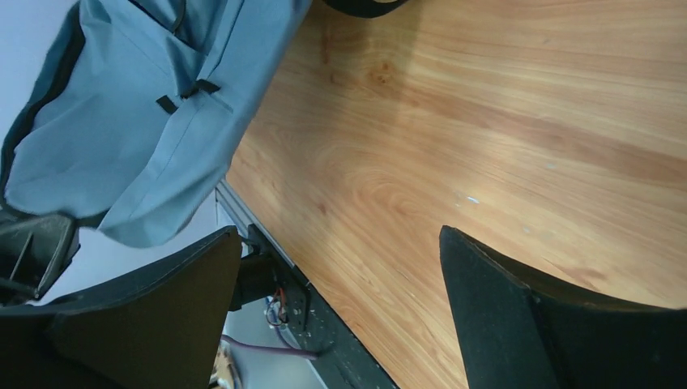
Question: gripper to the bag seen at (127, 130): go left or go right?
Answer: Left, no doubt.

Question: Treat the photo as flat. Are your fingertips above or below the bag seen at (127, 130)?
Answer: In the photo, the fingertips are below the bag seen at (127, 130).

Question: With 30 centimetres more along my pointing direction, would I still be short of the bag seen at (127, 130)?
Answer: no

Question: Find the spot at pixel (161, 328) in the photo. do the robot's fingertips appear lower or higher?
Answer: The robot's fingertips are higher in the photo.

